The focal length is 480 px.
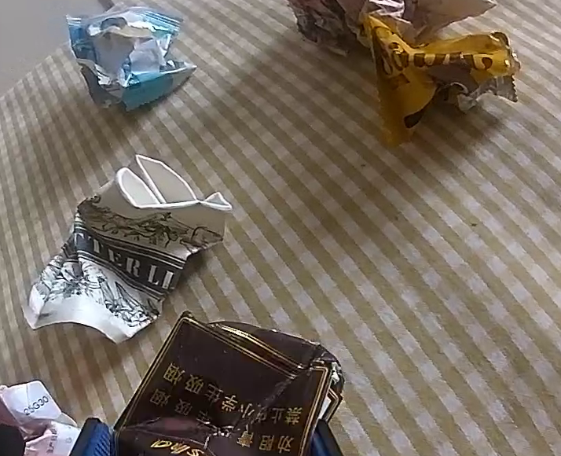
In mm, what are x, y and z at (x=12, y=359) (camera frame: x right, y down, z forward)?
(-129, 61, 201)

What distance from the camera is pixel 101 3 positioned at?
23.33 inches

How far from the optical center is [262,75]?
23.8 cm

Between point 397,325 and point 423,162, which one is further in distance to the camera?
point 423,162

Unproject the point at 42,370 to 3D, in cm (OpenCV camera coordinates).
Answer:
(-10.7, 6.2, 19.2)

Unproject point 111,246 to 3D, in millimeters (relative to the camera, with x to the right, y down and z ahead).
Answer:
(-63, 6, 175)

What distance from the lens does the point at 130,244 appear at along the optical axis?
0.176 m

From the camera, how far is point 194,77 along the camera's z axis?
0.257 meters

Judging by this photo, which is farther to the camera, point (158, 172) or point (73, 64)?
point (73, 64)

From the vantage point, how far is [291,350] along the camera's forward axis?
0.119 m

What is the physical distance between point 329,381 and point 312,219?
3.34 inches

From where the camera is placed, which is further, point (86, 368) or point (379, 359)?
point (86, 368)

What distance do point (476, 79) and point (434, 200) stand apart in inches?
1.89

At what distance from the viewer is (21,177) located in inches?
10.72

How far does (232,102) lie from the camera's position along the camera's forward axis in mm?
235

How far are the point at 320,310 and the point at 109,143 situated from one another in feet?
0.514

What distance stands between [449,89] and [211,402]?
0.141 metres

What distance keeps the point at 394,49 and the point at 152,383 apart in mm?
143

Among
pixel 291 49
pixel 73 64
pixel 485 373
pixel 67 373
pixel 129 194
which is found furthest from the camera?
pixel 73 64

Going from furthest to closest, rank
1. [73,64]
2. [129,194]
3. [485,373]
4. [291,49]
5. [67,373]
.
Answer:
[73,64] → [291,49] → [67,373] → [129,194] → [485,373]

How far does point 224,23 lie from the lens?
27.4 cm

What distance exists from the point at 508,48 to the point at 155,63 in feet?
0.568

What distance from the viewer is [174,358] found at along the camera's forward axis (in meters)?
0.119
